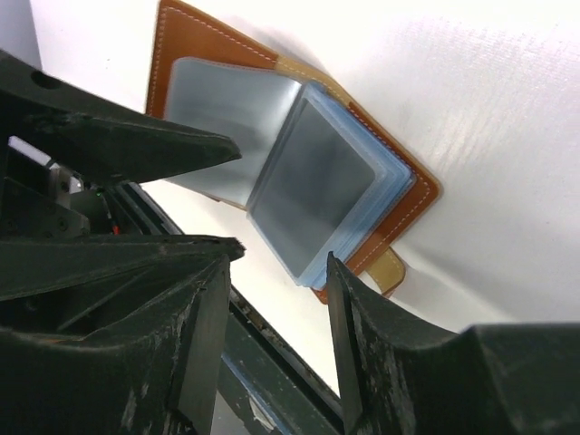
### How far forward is the brown leather cover at (188, 33), measured from the fingertips along where the gripper points (metres)? Digits only.
0.090

### how much to nudge the hand left or right for the brown leather cover at (188, 33)
Give it in metres.
left: 0.041

